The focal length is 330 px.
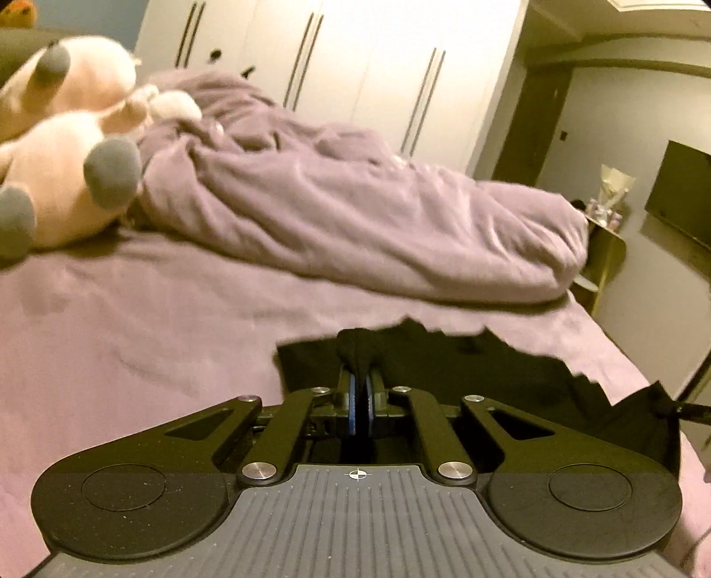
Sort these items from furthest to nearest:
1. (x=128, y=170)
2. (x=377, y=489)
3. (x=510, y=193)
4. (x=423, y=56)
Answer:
(x=423, y=56) > (x=510, y=193) > (x=128, y=170) > (x=377, y=489)

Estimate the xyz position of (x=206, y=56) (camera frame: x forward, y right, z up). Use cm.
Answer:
(154.6, -94.7, 150.2)

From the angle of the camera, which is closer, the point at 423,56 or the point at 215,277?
the point at 215,277

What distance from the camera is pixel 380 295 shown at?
0.521 m

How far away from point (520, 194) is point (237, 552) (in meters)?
0.799

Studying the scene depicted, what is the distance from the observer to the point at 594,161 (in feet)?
6.780

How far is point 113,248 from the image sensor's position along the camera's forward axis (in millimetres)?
424

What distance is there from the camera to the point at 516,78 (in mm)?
3061

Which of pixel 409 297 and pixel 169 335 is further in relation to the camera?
pixel 409 297

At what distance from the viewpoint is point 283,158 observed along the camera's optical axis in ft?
1.854

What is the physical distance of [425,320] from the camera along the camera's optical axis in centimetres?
49.2

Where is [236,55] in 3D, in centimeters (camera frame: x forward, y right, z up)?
(157.7, -75.0, 148.6)

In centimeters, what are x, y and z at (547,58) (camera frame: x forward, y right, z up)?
(253.5, 212.8, 261.5)

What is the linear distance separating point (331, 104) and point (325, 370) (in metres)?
1.959

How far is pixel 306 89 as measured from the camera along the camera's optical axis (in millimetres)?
1763

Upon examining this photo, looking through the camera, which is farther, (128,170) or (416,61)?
(416,61)

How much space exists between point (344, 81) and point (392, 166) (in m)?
1.538

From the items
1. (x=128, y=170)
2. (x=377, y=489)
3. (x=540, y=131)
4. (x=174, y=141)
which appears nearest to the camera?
(x=377, y=489)

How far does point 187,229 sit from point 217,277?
5.13 inches

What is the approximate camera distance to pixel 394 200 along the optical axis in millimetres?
583

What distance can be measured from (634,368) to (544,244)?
36.5 centimetres

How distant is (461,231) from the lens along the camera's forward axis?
599 millimetres

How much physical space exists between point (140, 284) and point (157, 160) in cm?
27.1
